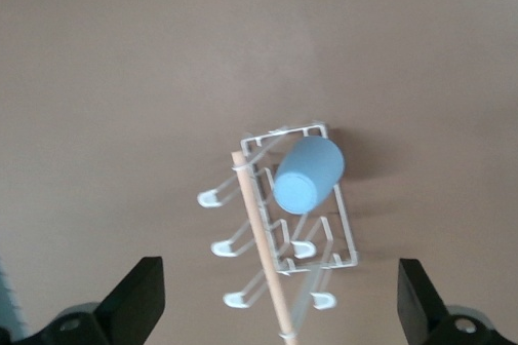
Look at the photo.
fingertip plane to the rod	11.3 inches
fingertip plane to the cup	11.3 inches
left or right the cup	right
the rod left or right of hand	left
